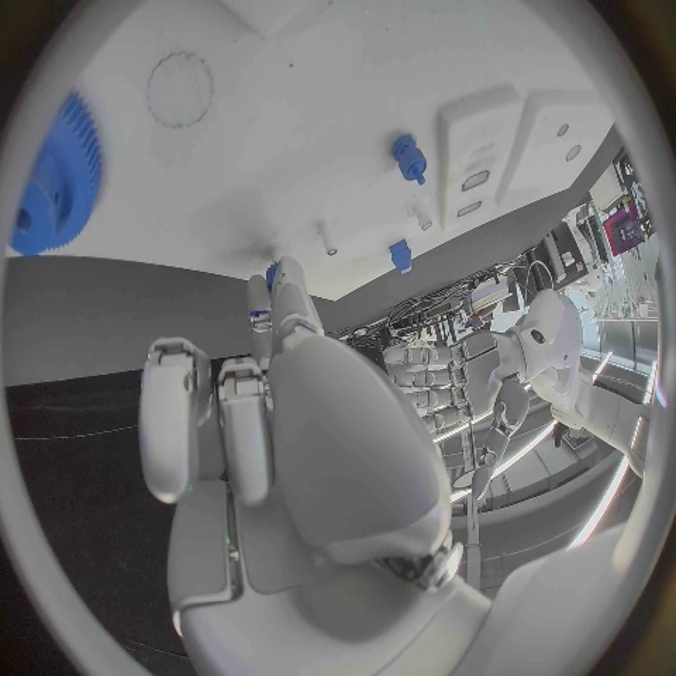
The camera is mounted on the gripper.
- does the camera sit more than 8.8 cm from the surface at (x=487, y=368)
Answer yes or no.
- Yes.
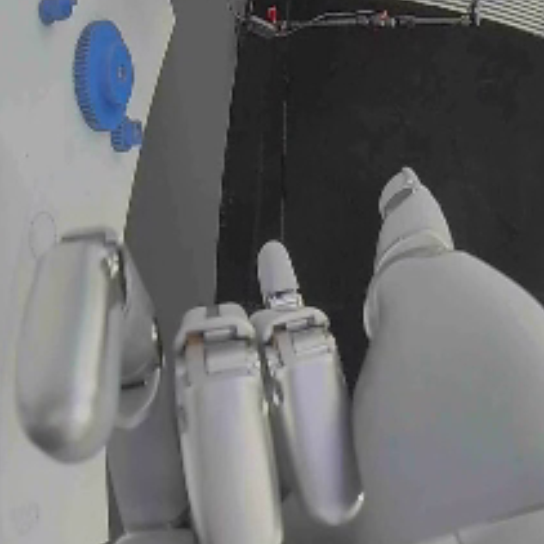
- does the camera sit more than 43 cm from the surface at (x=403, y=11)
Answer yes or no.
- Yes.
